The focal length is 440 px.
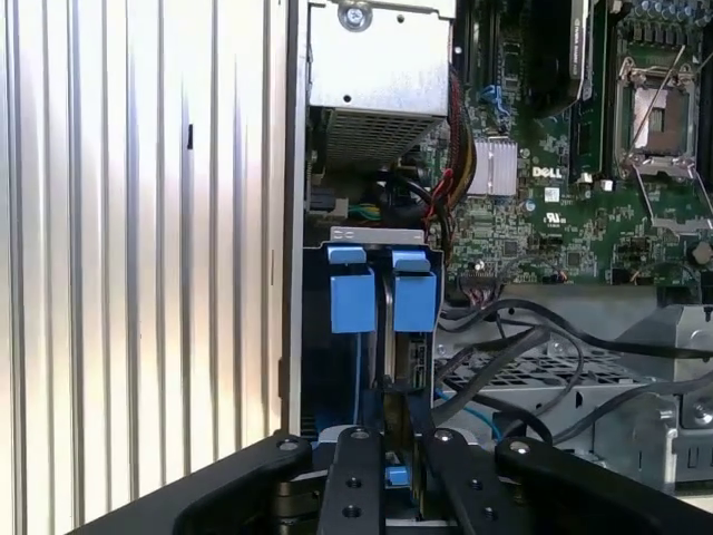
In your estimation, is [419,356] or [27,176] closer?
[419,356]

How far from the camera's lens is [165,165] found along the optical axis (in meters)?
0.334

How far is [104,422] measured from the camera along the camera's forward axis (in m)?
0.331

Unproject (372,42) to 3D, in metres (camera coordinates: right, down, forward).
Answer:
(0.007, -0.100, 0.190)

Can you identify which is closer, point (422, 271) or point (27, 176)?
point (422, 271)

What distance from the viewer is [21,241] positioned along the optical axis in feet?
1.034

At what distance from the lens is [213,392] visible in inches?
13.64

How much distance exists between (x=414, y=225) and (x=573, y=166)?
164 millimetres

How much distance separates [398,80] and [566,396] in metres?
0.223

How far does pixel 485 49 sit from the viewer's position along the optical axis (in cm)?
34.7

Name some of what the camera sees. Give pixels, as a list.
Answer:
- black disk wire [494,363]

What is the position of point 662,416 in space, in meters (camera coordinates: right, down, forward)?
(0.163, 0.076, 0.231)

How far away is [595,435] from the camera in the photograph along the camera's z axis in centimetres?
28.5

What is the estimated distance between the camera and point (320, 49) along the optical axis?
7.33 inches

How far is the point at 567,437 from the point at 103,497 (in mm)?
339

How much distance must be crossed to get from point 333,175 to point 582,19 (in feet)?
0.640

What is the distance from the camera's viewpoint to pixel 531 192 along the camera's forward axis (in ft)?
1.182

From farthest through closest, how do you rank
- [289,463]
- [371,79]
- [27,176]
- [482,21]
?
1. [482,21]
2. [27,176]
3. [371,79]
4. [289,463]
